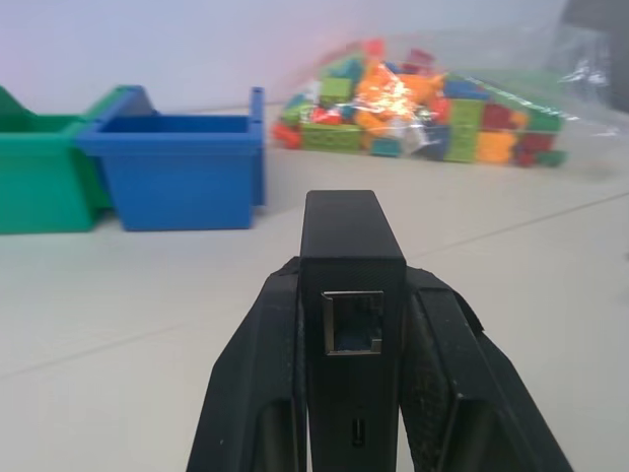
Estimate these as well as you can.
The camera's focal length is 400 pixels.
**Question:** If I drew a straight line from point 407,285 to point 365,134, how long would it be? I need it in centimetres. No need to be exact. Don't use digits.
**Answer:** Thirty-eight centimetres.

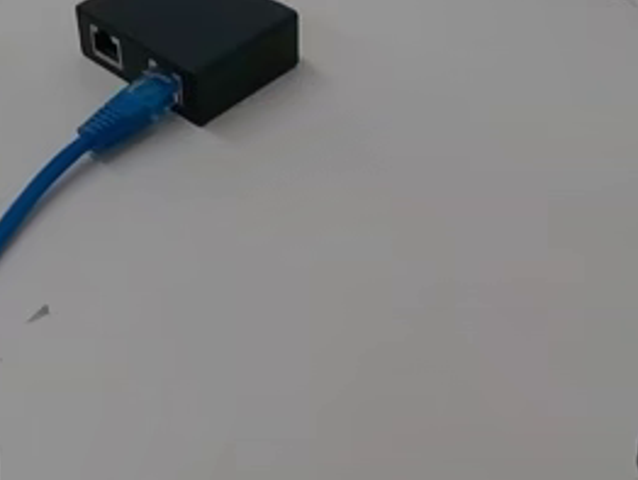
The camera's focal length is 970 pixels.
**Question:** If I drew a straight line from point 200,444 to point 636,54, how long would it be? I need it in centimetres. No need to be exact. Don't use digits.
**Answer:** Twenty centimetres.

